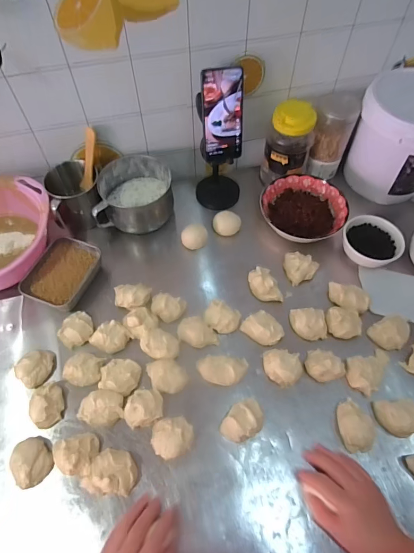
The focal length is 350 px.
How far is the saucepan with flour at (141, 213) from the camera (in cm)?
72.2
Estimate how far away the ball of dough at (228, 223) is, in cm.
73.8
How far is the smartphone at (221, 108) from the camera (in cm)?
65.1
